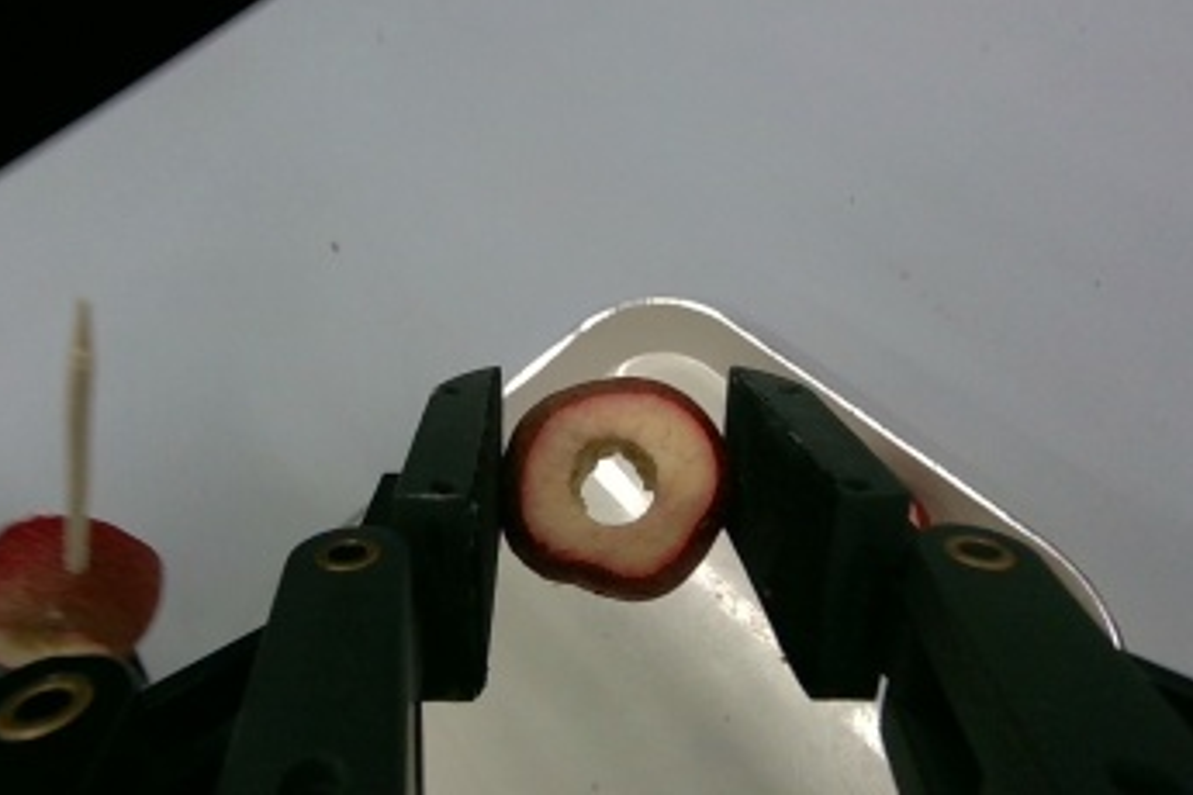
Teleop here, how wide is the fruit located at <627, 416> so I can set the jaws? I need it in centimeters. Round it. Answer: The fruit located at <627, 416>: about 2 cm.
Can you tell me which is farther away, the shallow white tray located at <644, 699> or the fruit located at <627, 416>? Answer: The shallow white tray, I'd say.
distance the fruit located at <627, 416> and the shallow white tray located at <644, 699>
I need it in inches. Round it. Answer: Around 5 in.
